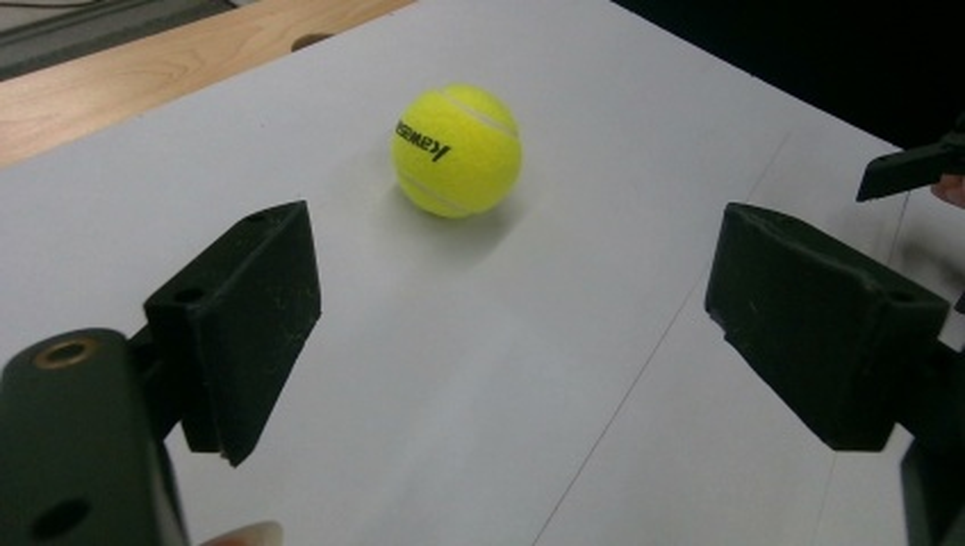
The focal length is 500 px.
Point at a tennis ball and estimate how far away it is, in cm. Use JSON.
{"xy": [456, 151], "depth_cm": 22.6}
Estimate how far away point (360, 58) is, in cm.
34.5
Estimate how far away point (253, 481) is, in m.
0.179
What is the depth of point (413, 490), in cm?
18.7
